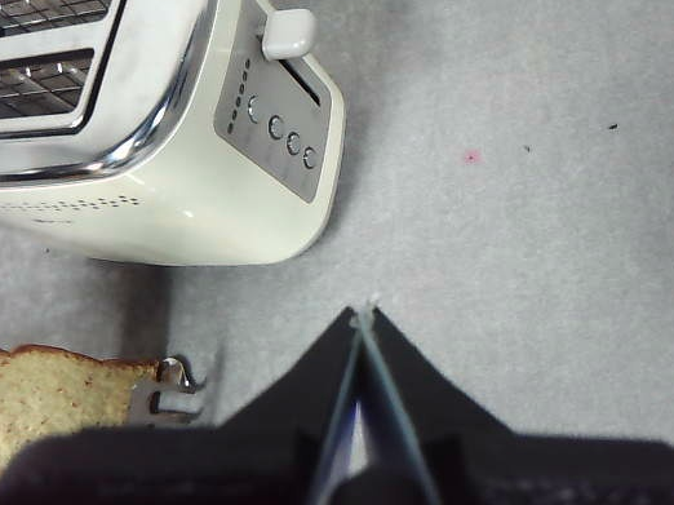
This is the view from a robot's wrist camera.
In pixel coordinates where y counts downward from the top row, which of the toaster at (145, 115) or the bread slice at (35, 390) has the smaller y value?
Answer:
the toaster
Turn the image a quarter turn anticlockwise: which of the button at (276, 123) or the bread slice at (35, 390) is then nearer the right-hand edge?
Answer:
the bread slice
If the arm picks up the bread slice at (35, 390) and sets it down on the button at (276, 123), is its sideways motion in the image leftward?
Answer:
no
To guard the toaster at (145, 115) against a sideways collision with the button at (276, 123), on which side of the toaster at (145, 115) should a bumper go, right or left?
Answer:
right
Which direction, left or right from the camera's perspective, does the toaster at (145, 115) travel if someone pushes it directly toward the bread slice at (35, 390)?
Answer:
left
